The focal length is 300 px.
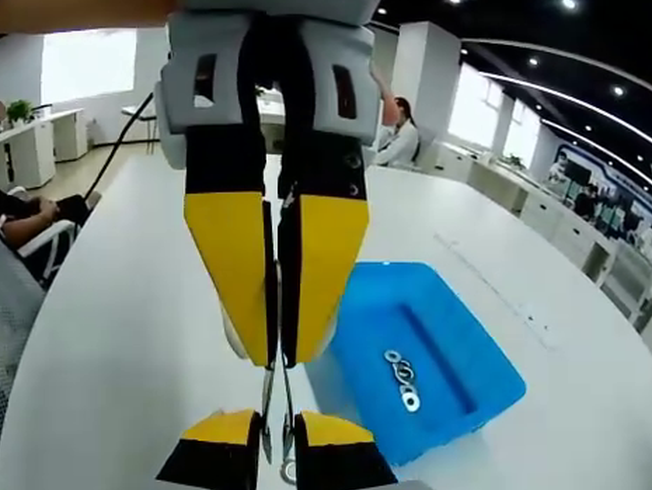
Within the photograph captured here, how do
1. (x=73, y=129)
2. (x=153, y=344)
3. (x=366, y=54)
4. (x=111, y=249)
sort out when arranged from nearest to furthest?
(x=366, y=54)
(x=153, y=344)
(x=111, y=249)
(x=73, y=129)

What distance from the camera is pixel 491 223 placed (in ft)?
2.344

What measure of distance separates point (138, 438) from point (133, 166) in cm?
61.8

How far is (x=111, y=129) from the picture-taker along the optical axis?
132.68 inches

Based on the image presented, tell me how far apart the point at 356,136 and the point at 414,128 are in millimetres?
2478

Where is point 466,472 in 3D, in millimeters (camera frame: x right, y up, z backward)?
(112, -158, -151)

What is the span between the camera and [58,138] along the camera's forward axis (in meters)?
2.564

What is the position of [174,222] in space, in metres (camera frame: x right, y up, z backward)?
(-0.204, 0.035, -0.365)

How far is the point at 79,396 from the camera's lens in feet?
0.425

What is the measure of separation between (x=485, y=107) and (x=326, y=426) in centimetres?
612.4

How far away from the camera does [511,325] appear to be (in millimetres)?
329

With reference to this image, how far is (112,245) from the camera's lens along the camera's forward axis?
0.290m

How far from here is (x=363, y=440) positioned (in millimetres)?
77

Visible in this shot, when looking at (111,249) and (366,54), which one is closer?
(366,54)

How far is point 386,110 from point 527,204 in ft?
9.239

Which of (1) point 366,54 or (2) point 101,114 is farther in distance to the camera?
(2) point 101,114

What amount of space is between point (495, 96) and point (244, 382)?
6366 mm

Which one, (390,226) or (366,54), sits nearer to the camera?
(366,54)

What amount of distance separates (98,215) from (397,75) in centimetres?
483.7

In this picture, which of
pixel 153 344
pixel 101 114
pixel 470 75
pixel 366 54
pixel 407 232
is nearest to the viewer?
pixel 366 54

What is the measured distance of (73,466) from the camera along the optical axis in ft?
0.286

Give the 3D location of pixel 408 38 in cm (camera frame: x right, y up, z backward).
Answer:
(140.5, 321.4, -366.9)

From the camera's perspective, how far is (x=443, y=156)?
137.01 inches
